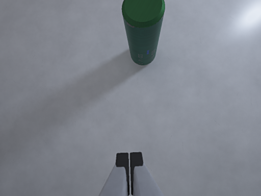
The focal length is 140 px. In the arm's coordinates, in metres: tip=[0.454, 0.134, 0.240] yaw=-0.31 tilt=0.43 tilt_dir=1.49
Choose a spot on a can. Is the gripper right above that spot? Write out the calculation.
Can: pixel (142, 28)
Spot straight below the gripper: (138, 129)
Error right in the image ≈ 0.015 m
Error up in the image ≈ 0.132 m
Image right, in the arm's axes = (cos(yaw), sin(yaw)) = (cos(-0.31), sin(-0.31)) = (0.952, -0.305)
Image up, in the arm's axes = (-sin(yaw), cos(yaw)) = (0.305, 0.952)
Move = error right · image right + error up · image up = 0.015 · (0.952, -0.305) + 0.132 · (0.305, 0.952) = (0.055, 0.121) m
Goal = tip + move = (0.454, 0.134) + (0.055, 0.121) = (0.509, 0.255) m
Length of the move = √(0.055² + 0.121²) = 0.133 m
Lined up (within 0.02 m)? 0.133 ≥ 0.02, so no
